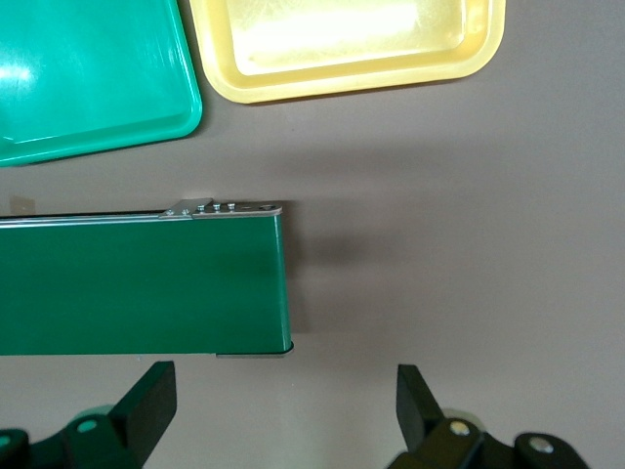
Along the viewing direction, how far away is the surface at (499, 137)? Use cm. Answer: It's roughly 37.7 cm from the lens.
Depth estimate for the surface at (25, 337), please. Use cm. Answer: Estimated at 40.5 cm.
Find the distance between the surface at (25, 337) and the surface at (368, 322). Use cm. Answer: approx 38.2 cm
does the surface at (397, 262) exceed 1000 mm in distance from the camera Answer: no
